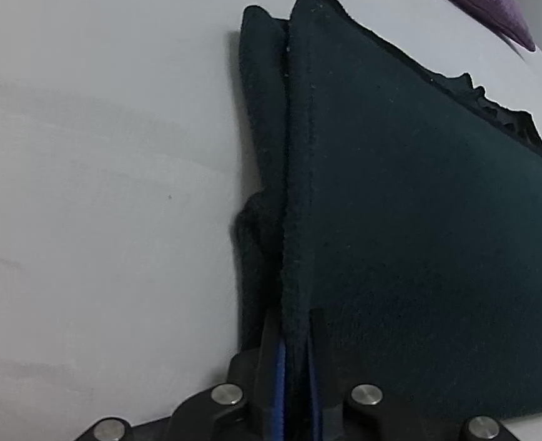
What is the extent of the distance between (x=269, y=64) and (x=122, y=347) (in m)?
0.141

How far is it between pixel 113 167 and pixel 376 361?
0.115m

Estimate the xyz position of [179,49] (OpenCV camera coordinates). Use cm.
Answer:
(-4.9, -8.9, 17.9)

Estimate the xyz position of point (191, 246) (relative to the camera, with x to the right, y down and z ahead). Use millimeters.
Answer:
(-27, 9, 125)

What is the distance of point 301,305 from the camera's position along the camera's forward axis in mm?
111

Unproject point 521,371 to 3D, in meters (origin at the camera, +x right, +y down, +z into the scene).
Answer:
(0.119, 0.074, 0.141)

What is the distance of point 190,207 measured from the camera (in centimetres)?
13.3

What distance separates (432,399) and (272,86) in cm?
14.7

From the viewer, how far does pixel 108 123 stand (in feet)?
0.451

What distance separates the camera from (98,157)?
128 millimetres

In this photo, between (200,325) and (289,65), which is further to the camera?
(289,65)

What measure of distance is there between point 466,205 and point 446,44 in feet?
1.039

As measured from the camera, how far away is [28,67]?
0.135 meters

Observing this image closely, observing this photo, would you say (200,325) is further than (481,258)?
No

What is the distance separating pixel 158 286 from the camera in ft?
0.372

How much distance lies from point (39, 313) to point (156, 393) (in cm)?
4.1

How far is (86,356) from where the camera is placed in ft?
0.305

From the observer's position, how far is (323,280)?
12.5 centimetres

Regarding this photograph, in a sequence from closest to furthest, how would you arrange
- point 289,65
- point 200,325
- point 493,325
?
point 200,325, point 493,325, point 289,65

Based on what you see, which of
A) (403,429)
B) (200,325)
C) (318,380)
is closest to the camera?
(403,429)

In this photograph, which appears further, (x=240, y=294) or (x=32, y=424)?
(x=240, y=294)

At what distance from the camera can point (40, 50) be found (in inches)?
5.62

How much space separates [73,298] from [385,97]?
7.07 inches
